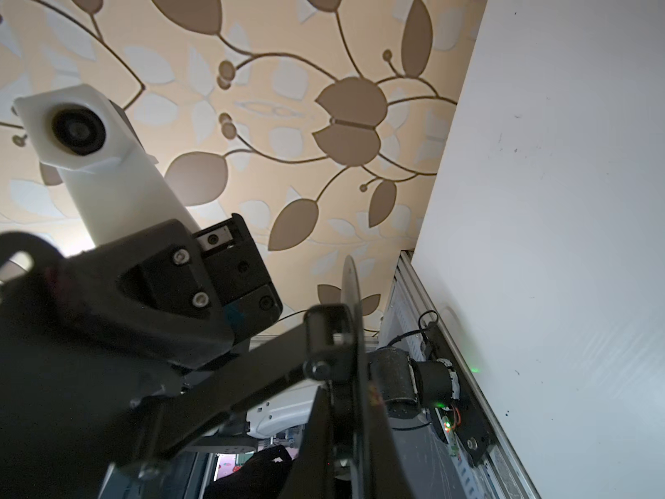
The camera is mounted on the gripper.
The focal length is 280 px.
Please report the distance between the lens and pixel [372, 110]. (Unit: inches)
I'd say 21.2 inches.
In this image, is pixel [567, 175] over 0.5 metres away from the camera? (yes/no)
No.
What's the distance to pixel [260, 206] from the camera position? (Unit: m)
0.614 metres.
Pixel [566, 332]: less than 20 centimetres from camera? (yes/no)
No.
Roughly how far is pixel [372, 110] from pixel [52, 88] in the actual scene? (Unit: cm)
approx 54.8 centimetres
